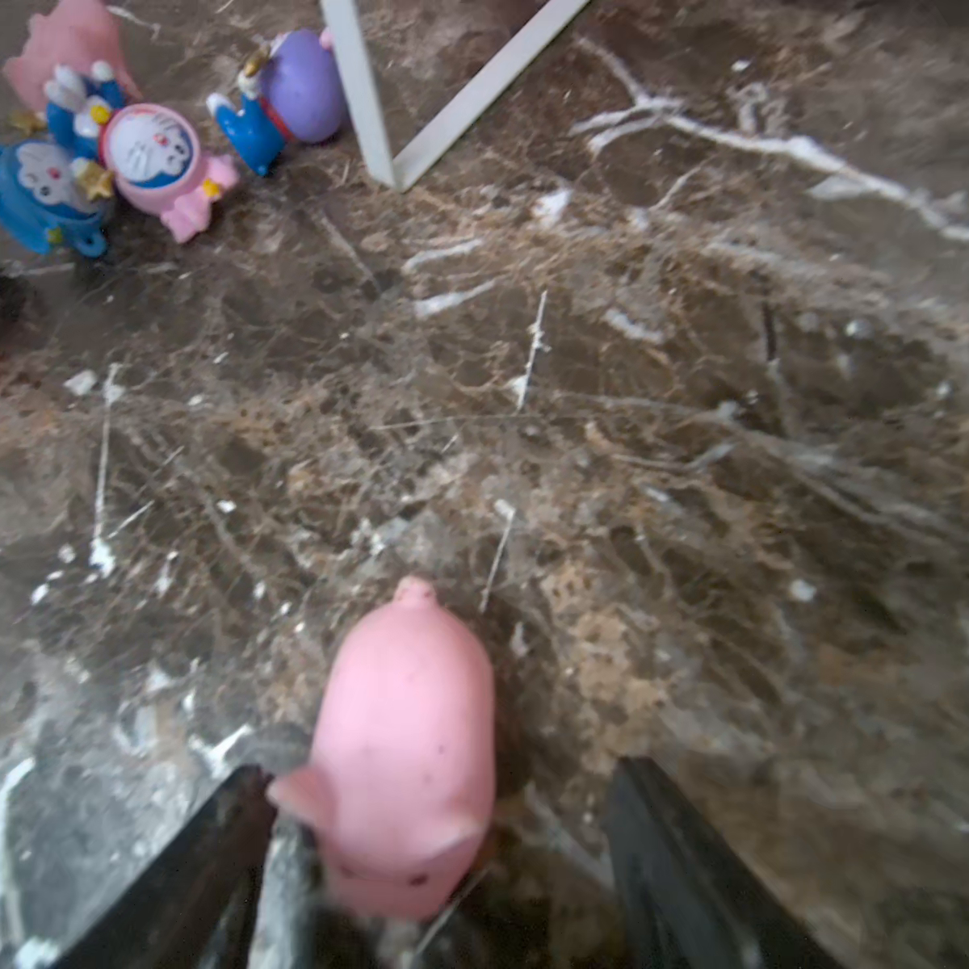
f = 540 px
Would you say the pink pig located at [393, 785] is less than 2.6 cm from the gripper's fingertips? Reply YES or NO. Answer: YES
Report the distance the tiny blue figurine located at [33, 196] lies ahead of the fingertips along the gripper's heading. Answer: 11.9 cm
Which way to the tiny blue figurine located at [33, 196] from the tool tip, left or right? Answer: left
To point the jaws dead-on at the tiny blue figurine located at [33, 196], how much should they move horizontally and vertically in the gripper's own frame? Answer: left by 12.6 cm / up by 8.6 cm
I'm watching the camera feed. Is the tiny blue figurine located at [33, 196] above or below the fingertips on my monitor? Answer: above
